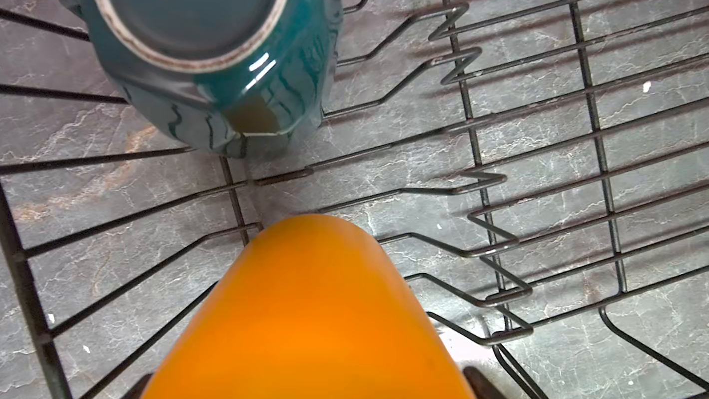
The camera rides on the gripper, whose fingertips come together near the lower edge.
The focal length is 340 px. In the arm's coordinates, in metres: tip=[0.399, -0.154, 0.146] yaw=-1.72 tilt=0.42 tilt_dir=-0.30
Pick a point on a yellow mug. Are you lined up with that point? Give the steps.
Yellow mug: pixel (309, 393)
Spot straight below the gripper: (295, 265)
Gap right in the picture ≈ -0.002 m
Gap up in the picture ≈ 0.019 m, after correcting for the viewing angle (in raw pixels, the point is below the landing spot)
Picture right, in the arm's axes = (cos(yaw), sin(yaw)) = (cos(-1.72), sin(-1.72)) = (-0.149, -0.989)
Picture up, in the arm's axes = (-sin(yaw), cos(yaw)) = (0.989, -0.149)
Move = gap right · picture right + gap up · picture up = -0.002 · (-0.149, -0.989) + 0.019 · (0.989, -0.149) = (0.019, -0.001) m
New position = tip + move = (0.399, -0.154) + (0.019, -0.001) = (0.418, -0.155) m
Distance to move = √(0.019² + (-0.001)²) = 0.019 m
Lined up (within 0.02 m)? 0.019 < 0.02, so yes
